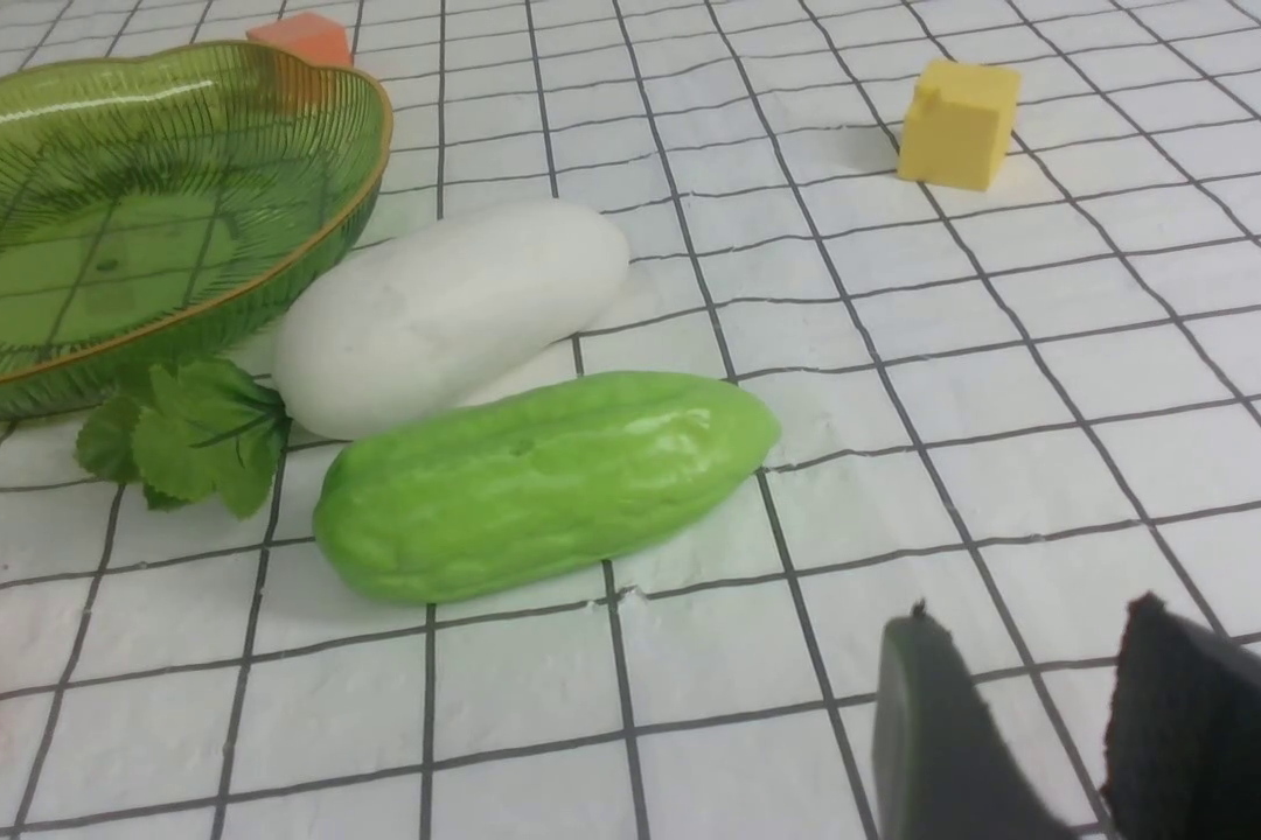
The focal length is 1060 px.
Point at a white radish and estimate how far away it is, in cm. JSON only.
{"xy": [446, 308], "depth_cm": 31.7}
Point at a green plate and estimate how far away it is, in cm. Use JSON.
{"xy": [83, 233], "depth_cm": 44.8}
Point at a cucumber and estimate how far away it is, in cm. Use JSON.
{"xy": [551, 478], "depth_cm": 26.1}
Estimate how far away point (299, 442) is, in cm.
34.0
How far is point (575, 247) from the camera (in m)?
0.345
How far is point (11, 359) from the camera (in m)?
0.386
